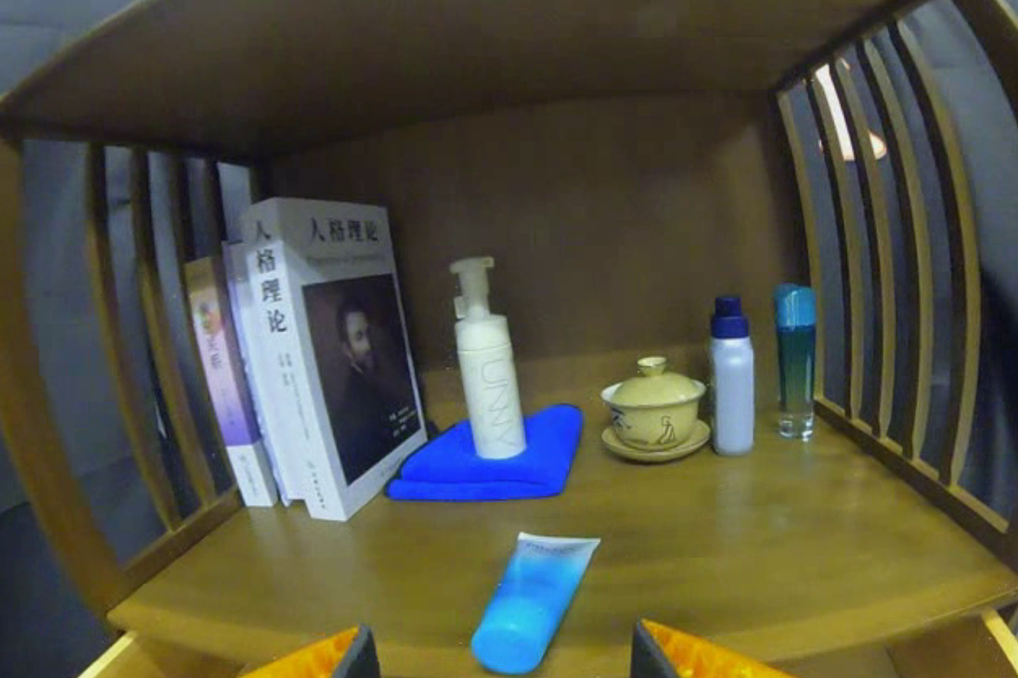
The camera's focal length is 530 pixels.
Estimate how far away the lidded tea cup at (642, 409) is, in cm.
40.5
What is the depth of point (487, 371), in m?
0.412
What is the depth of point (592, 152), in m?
0.435
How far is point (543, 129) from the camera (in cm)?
43.5
